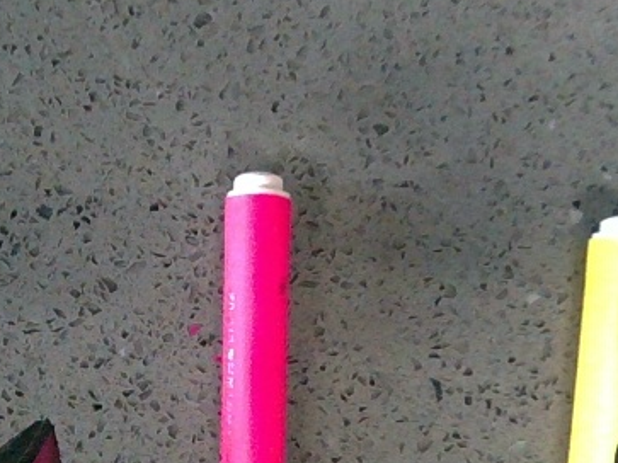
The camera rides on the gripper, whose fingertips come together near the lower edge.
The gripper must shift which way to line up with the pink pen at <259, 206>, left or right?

Left!

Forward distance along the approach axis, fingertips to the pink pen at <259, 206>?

Something like 6.5 centimetres.

